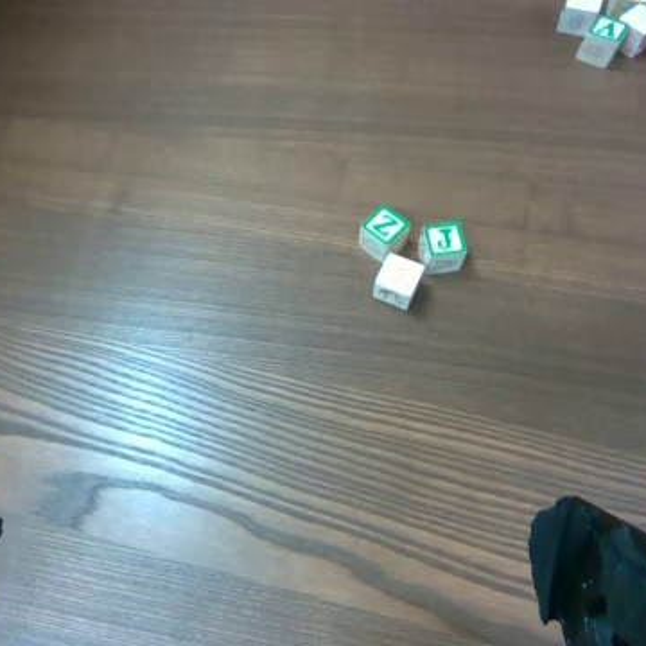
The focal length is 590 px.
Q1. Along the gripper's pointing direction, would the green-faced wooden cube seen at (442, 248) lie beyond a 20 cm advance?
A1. Yes

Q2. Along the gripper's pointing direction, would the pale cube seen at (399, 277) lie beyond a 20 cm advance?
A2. Yes

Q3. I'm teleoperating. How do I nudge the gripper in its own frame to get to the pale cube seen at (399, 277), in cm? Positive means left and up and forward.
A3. -10.2, -9.5, 35.4

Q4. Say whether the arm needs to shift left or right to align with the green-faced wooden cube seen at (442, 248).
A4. right

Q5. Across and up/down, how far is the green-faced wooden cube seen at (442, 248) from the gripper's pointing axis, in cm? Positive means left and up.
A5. -13.8, -7.7

